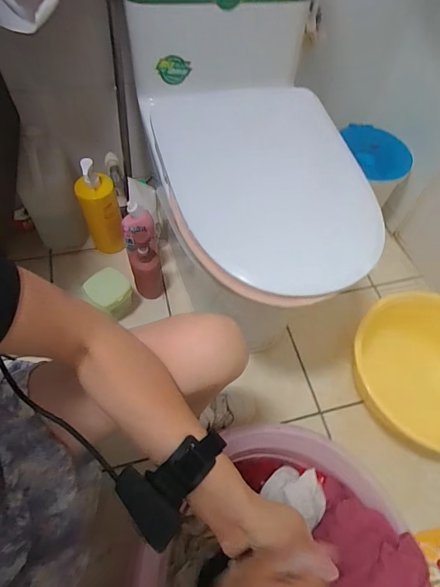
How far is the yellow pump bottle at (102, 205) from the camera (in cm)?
93.1
